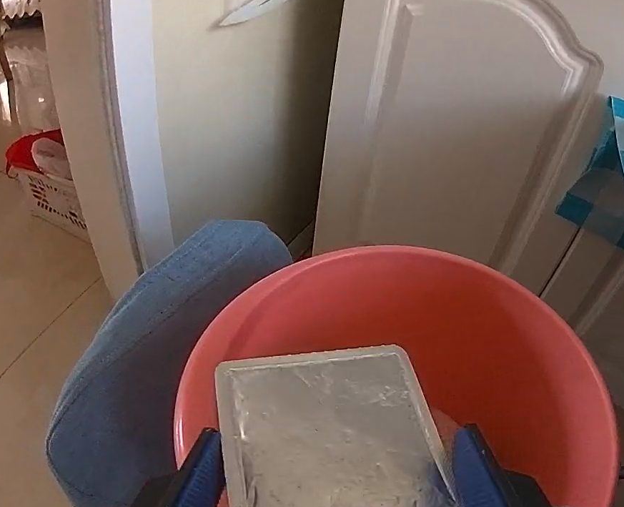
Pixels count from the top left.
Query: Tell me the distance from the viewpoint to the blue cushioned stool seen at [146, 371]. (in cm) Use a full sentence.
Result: Measured from the camera, the blue cushioned stool seen at [146, 371] is 24.3 centimeters away.
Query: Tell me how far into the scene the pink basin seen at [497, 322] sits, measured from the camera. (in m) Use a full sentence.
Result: The pink basin seen at [497, 322] sits 0.256 meters from the camera.
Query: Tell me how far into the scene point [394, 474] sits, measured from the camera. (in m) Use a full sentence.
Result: Relative to the camera, point [394, 474] sits at a depth of 0.109 meters.
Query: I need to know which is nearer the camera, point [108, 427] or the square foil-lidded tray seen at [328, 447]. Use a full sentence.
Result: Between point [108, 427] and the square foil-lidded tray seen at [328, 447], the one that comes first in depth is the square foil-lidded tray seen at [328, 447].
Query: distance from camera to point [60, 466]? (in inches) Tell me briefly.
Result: Point [60, 466] is at a depth of 7.8 inches.
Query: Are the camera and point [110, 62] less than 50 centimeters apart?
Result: yes
